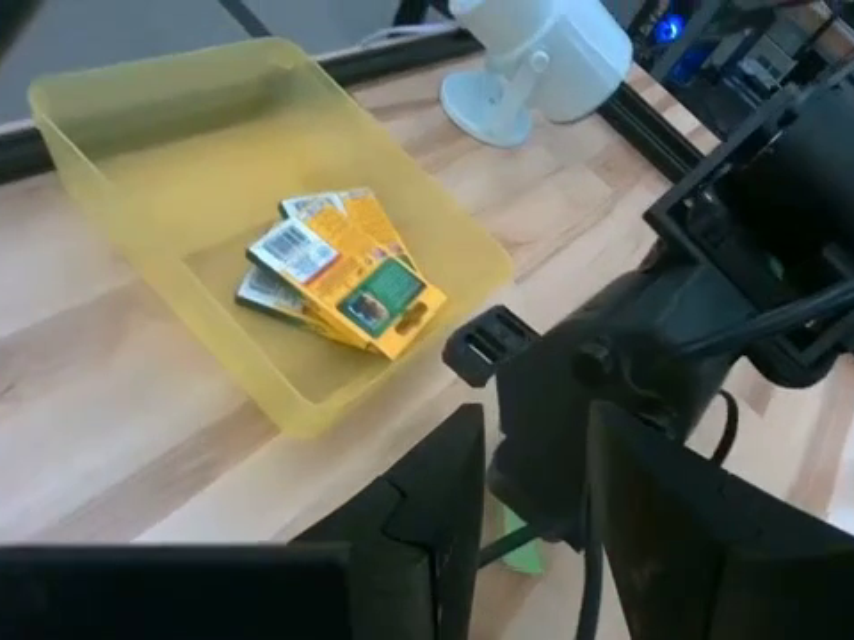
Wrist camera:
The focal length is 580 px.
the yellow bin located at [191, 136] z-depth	423 mm
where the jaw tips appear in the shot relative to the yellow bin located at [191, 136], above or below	below
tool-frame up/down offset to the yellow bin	43 mm up
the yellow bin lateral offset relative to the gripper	232 mm to the left
